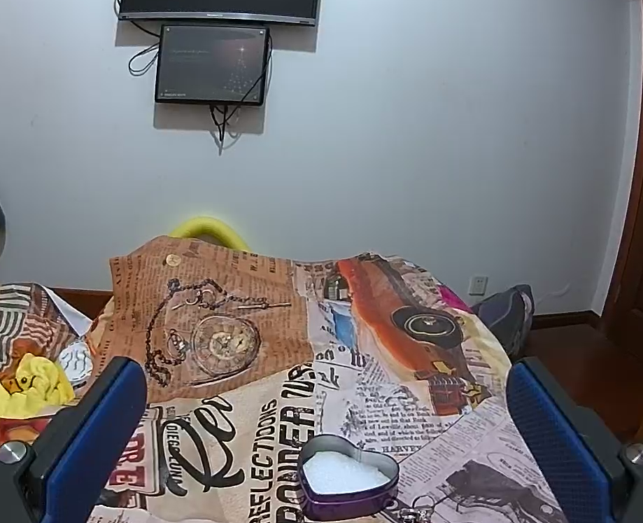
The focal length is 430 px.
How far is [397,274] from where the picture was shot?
101.9 cm

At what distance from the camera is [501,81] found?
162.5cm

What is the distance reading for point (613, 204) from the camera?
1.940 m

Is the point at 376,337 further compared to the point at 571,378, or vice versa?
the point at 571,378

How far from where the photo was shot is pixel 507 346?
1588 mm

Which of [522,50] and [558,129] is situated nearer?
[522,50]

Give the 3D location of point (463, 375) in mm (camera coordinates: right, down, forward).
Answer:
(261, 213, 747)

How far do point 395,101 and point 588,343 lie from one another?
62.24 inches

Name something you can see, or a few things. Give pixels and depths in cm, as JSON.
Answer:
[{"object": "yellow rag", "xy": [10, 405], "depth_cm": 50.8}, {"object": "purple heart-shaped tin", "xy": [348, 478], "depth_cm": 38.3}, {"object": "newspaper-print cloth", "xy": [220, 489], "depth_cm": 38.8}]

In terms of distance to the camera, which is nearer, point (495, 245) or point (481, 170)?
point (481, 170)

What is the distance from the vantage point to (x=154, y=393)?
0.660 m

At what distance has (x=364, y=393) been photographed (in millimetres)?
552

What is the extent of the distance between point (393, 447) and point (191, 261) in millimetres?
568

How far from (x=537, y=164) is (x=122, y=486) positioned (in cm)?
198.0

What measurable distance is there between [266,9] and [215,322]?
3.732 ft

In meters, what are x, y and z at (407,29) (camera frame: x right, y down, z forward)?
(0.339, -0.911, 1.495)

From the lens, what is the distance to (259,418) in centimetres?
50.2

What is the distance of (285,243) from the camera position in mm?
1696
